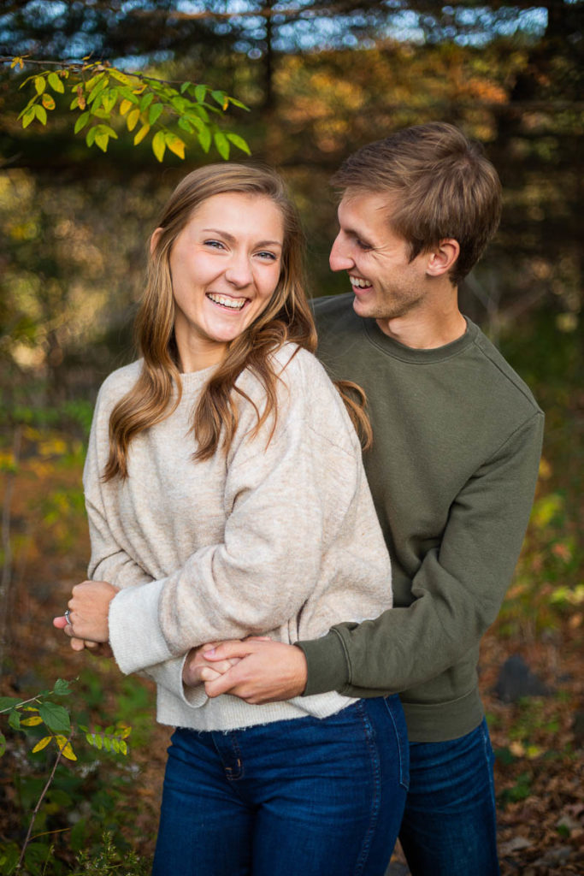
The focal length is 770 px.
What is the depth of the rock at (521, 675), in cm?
453.1
